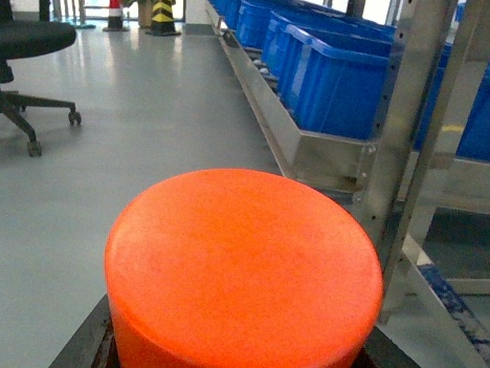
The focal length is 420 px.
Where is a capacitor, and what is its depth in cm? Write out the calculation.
Pixel: (244, 289)
Opposite edges: (110, 312), (378, 312)
Apparent size = 378 - 110 = 268 px
True size ~ 4.1 cm
Depth = focal length * true size / apparent size = 420 * 4.1 / 268 = 6.4 cm
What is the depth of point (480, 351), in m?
0.57
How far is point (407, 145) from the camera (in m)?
0.73
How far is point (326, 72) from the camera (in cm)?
77.1
